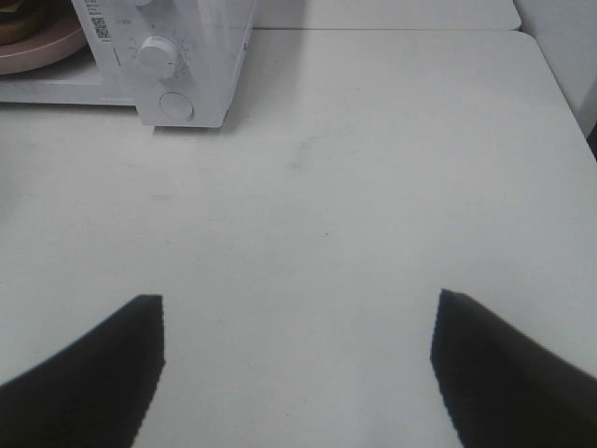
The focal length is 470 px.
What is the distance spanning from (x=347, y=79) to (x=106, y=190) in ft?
1.068

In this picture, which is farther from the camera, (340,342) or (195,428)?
(340,342)

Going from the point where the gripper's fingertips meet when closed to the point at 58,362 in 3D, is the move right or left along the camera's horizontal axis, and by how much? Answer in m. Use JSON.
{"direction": "left", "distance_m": 0.043}

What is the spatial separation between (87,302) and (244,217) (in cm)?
15.8

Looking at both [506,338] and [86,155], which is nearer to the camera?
[506,338]

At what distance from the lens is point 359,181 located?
490 millimetres

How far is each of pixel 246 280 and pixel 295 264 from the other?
0.151 ft

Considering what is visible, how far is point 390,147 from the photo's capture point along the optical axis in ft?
1.713

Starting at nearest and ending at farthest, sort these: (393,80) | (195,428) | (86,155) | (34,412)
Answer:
(34,412) → (195,428) → (86,155) → (393,80)

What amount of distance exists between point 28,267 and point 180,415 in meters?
0.207

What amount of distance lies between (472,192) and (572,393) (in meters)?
0.428

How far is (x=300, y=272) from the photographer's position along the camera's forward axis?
0.418 meters

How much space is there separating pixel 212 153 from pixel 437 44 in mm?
363

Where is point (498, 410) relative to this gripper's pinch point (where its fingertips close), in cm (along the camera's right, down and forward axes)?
(3.8, 0.7, -3.1)

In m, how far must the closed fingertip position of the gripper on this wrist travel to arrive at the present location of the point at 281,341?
0.269

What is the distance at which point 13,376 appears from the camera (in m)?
0.365

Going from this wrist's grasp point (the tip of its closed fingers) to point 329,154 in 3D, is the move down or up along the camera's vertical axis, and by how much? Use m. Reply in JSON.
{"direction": "up", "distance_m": 0.088}

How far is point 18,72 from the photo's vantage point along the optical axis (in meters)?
0.550

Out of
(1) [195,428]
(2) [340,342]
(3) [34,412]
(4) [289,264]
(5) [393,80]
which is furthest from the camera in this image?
(5) [393,80]

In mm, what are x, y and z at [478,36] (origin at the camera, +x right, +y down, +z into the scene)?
(256, -240, 669)

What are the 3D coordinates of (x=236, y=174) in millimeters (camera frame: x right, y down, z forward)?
(-67, -34, 502)

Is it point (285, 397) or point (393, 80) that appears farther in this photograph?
point (393, 80)

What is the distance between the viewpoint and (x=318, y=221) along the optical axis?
1.494 feet

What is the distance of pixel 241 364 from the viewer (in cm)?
36.5

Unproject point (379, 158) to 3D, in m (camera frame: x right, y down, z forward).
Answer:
(0.089, -0.052, 0.513)

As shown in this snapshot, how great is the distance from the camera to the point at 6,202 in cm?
48.4

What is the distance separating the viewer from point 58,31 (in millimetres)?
588
